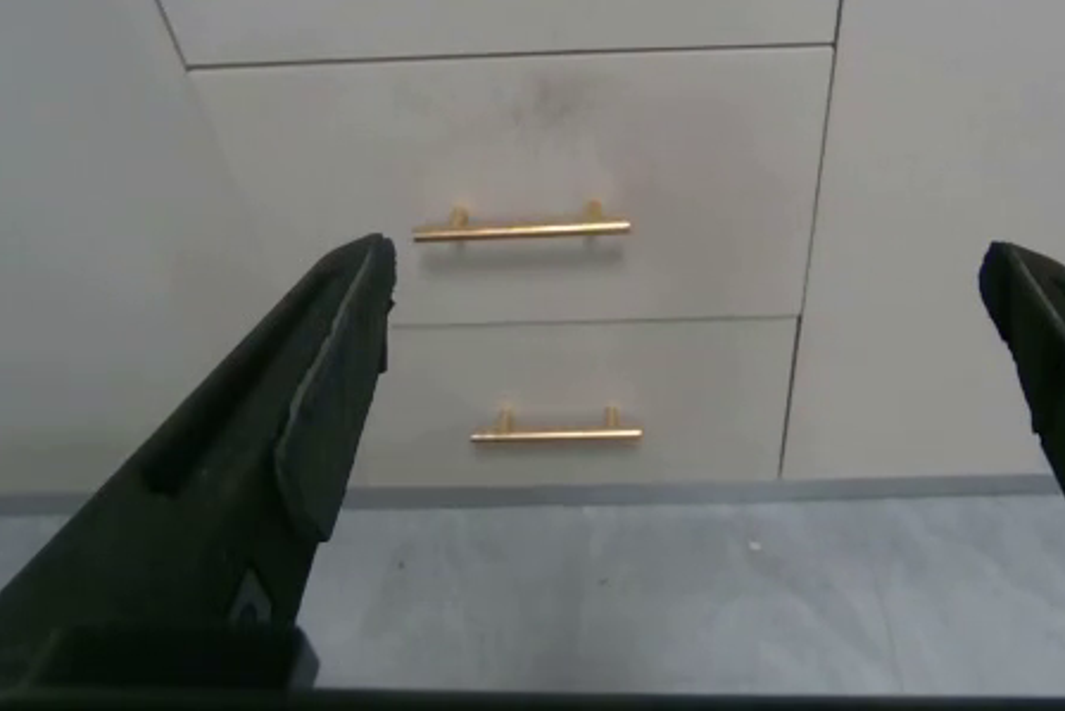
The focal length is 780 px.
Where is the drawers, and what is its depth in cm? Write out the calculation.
Location: (521, 189)
Edge pixels: (251, 199), (814, 183)
Size in pixels = sqrt((814 - 251)**2 + (199 - 183)**2) = 563 px
True size ~ 41.1 cm
Distance = focal length * true size / size in pixels = 780 * 41.1 / 563 = 56.9 cm
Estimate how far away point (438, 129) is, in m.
0.531
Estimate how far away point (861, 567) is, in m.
0.768
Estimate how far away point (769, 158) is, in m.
0.555
